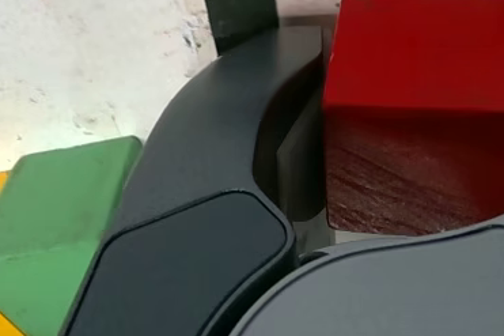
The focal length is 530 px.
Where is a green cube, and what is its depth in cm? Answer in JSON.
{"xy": [29, 255], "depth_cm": 13.8}
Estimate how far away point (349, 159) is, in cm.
10.1
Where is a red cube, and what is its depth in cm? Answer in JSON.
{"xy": [434, 109], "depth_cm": 9.2}
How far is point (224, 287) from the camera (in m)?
0.06
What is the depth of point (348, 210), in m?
0.11
